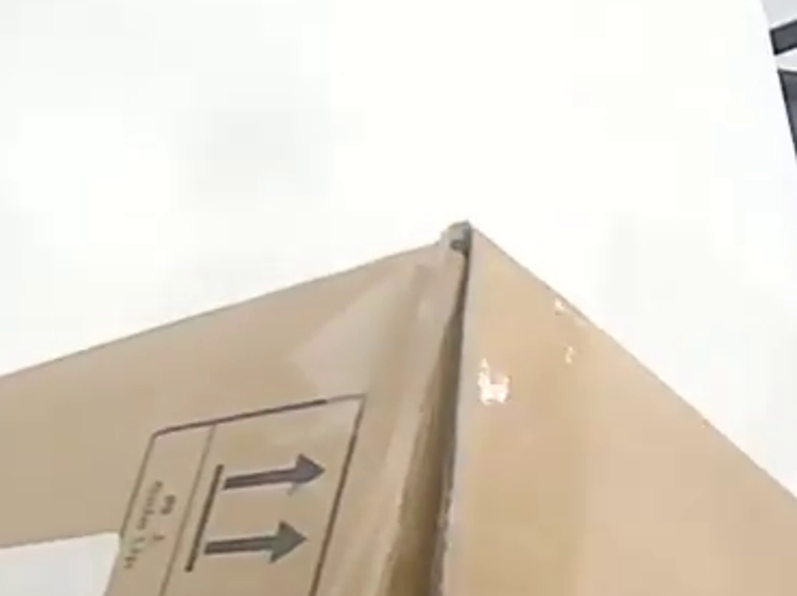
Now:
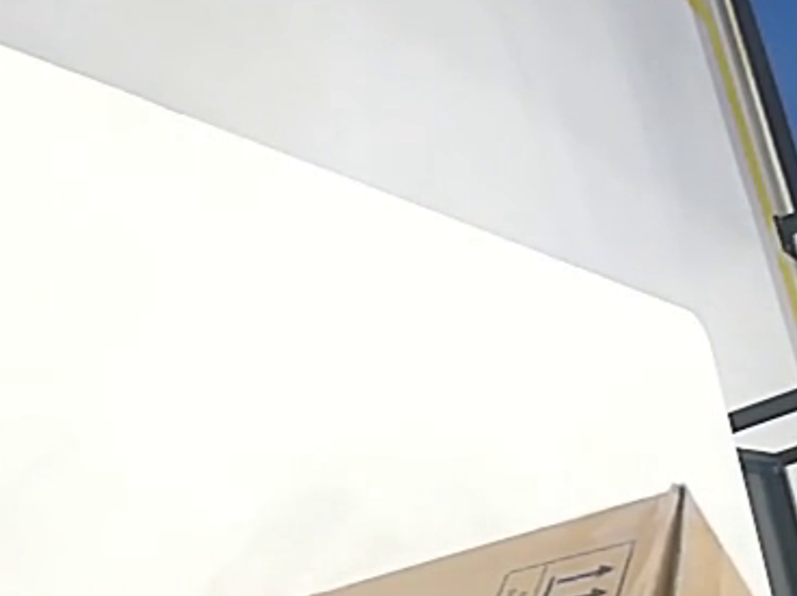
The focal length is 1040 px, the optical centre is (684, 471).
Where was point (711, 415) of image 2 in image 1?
[746, 32]
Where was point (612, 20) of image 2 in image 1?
out of view
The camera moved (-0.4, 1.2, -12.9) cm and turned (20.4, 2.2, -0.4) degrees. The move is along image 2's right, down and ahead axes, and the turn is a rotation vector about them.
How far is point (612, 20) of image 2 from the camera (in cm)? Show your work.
Same point in image 1: out of view, so can't triangulate
Depth ≈ 259.3 cm
